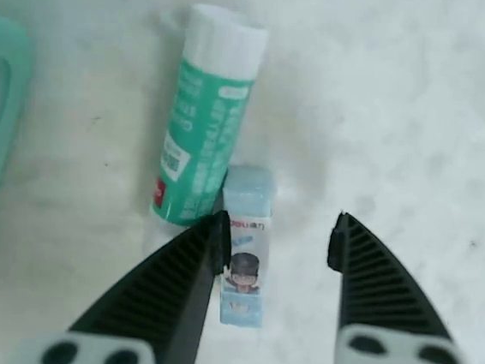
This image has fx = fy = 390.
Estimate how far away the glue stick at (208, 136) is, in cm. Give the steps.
Real size: about 2.2 cm
Endpoints: (167, 128), (235, 142)
Size in the image = sqrt((235 - 167)^2 + (142 - 128)^2) = 69 px
Depth = focal length * real size / size in the image = 390 * 2.2 / 69 = 12.4 cm
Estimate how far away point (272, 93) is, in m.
0.126
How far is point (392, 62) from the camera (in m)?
0.119
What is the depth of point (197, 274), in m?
0.105
